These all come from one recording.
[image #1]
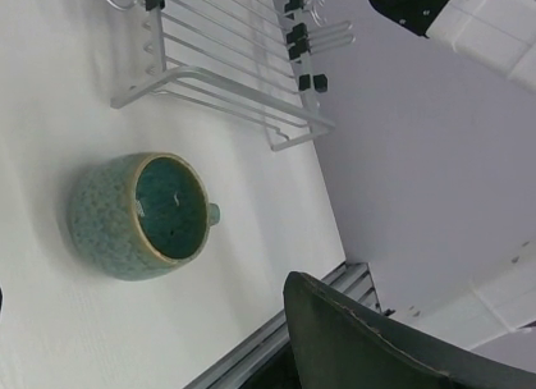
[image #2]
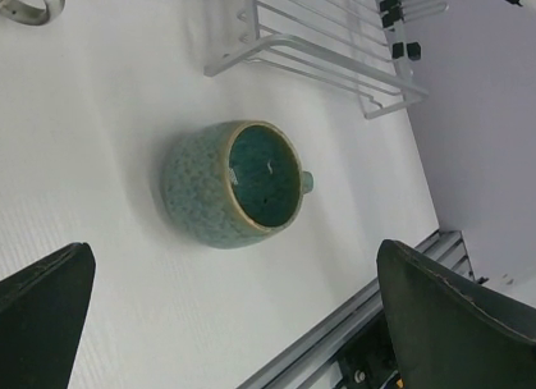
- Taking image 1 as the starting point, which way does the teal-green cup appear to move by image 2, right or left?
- right
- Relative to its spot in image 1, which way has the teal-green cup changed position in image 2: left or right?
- right
